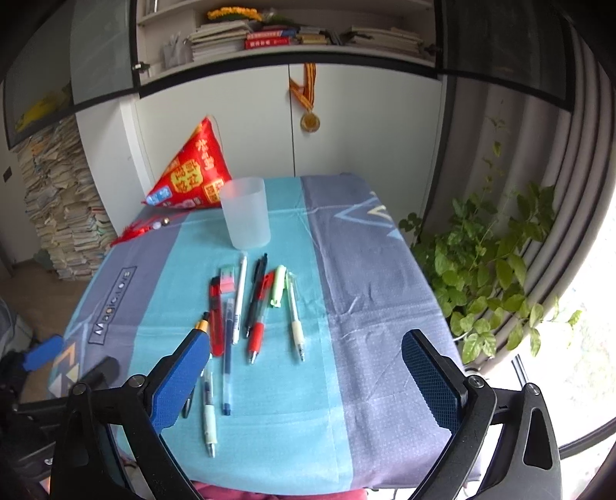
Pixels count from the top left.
Q: Ignore everything else; how wide is the frosted plastic cup?
A: Something like 6.6 centimetres.
Q: depth of the red pyramid-shaped pouch
A: The camera is 40.0 centimetres from the red pyramid-shaped pouch.
Q: Let me know the depth of the frosted plastic cup.
A: 32.7 centimetres, roughly.
Q: Please report the distance between the lens and the leafy plant.
A: Depth: 44.9 centimetres.
Q: Give me the range from the camera to the red tassel.
A: Close to 41.7 centimetres.
